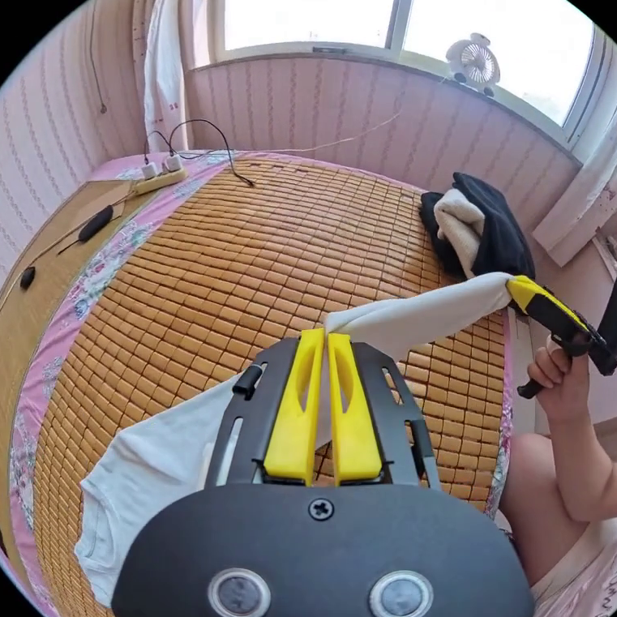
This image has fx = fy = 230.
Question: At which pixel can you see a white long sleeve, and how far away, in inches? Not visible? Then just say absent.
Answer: x=149, y=460, 9 in

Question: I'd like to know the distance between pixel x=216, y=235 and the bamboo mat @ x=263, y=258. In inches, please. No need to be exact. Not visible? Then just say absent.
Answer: 5 in.

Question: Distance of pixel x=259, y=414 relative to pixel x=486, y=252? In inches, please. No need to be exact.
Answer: 16 in.

